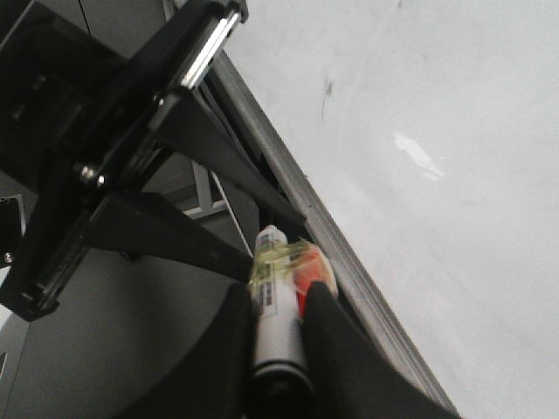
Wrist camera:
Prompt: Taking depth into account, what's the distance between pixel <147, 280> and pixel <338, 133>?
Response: Estimated: 1064 mm.

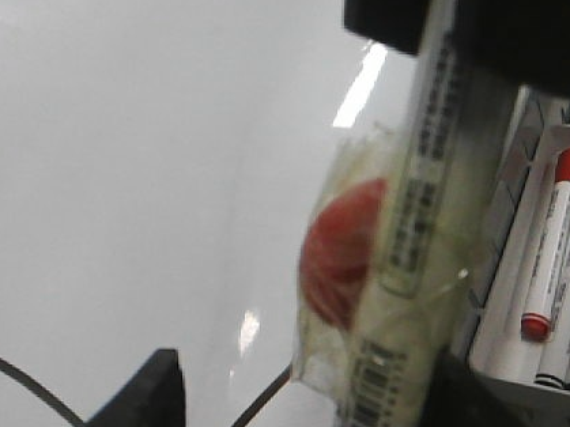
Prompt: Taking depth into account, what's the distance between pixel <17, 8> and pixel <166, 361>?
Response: Estimated: 182 mm.

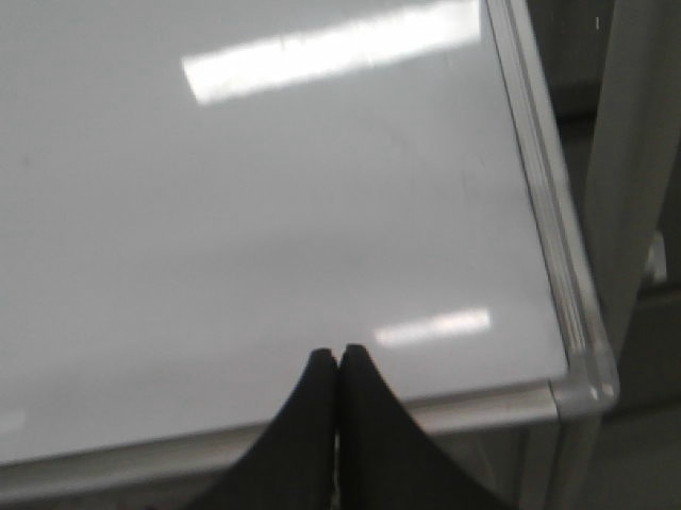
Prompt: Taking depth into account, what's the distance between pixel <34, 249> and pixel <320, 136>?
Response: Estimated: 148 mm.

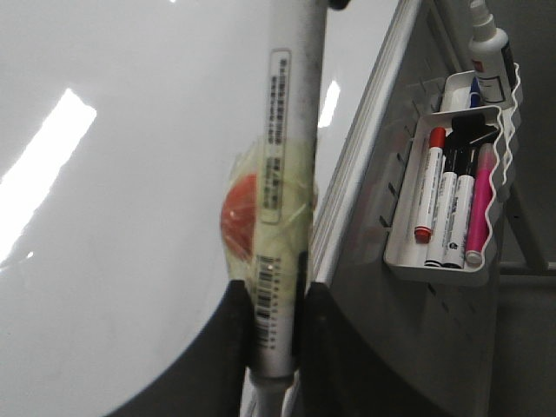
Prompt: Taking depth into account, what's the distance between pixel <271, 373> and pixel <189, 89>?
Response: Estimated: 222 mm.

